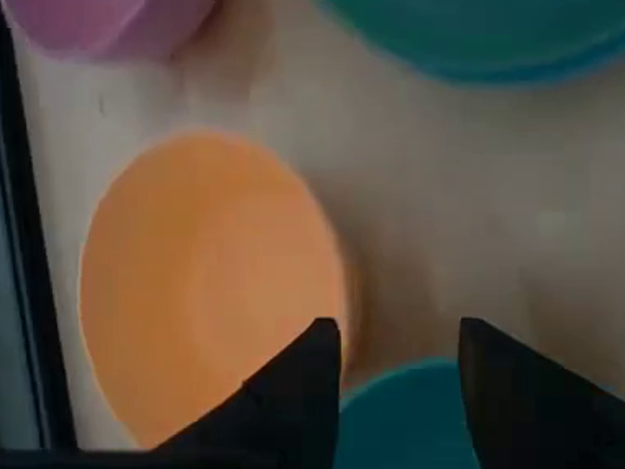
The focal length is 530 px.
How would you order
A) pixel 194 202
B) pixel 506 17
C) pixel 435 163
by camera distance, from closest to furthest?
pixel 506 17, pixel 435 163, pixel 194 202

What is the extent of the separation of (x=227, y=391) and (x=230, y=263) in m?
0.08

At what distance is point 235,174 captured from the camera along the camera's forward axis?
11.37 inches

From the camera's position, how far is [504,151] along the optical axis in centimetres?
24.3

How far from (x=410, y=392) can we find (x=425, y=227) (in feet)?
0.29

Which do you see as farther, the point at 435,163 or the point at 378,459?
the point at 435,163

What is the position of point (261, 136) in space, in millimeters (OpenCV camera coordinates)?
(-29, -57, 318)

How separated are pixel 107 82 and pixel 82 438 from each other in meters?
0.26

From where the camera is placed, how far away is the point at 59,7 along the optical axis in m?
0.34

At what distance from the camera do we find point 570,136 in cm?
22.7

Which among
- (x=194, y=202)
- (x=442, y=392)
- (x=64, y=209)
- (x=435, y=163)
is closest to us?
(x=442, y=392)

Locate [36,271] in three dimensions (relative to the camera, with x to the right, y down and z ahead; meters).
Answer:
(-0.210, 0.029, 0.424)

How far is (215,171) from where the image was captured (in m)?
0.29

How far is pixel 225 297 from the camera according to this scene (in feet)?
1.07

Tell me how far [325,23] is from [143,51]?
0.335 ft

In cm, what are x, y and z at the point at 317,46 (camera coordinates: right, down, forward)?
(0.4, -10.4, 29.8)

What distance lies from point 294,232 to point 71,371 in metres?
0.23

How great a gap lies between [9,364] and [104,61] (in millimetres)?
260

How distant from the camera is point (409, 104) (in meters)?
0.27

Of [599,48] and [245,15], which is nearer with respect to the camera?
[599,48]

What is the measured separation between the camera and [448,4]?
0.24 meters

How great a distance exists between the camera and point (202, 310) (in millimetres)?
332

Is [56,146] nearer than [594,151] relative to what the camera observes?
No
